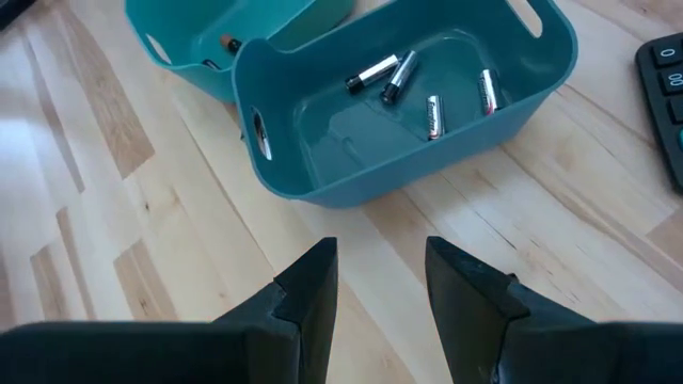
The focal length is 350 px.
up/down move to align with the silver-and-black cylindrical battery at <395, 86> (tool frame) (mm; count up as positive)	39
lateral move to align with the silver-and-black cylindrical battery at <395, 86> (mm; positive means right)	31
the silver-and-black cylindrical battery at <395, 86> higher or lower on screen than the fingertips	higher
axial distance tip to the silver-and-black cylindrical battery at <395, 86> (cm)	20.4
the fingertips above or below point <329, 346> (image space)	above
